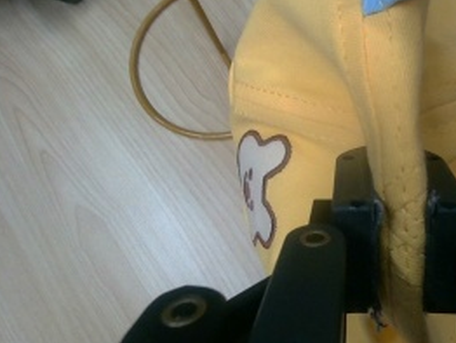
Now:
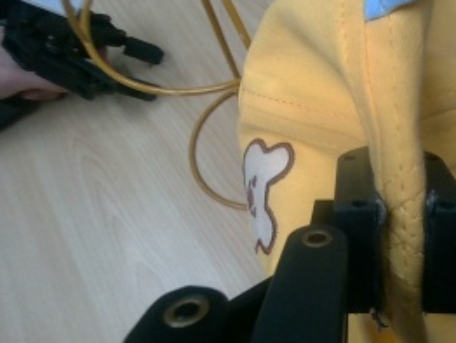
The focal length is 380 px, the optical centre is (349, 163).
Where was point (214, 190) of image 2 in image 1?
[165, 116]
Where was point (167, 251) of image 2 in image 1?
[111, 190]
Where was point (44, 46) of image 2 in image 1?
out of view
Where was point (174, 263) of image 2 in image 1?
[121, 204]
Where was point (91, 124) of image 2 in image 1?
[0, 34]
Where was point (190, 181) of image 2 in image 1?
[134, 106]
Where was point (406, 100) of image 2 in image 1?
moved
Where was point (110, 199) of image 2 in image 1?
[35, 129]
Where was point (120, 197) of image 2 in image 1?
[48, 126]
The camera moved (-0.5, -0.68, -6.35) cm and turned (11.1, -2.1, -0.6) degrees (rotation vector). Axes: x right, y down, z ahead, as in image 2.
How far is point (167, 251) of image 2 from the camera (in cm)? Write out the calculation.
Match in image 1: (111, 190)
Lens distortion: small
With the camera's turn undone = (111, 190) rotated by (-11.1, 2.1, 0.6) degrees = (122, 262)
Disparity in x = 122 - 167 = -45 px
Pixels from centre = 122 - 349 = -227 px
Depth = (focal length * move right - pixels from centre * move ahead) / disparity = (380 * (-0.5) - (-227) * (-6.35)) / (-45) = (-190 - 1441.45) / (-45) = -1631.45 / (-45) = 36.3 cm
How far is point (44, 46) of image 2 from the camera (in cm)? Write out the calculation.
Match in image 1: out of view, so can't triangulate
Estimated depth: about 35.8 cm
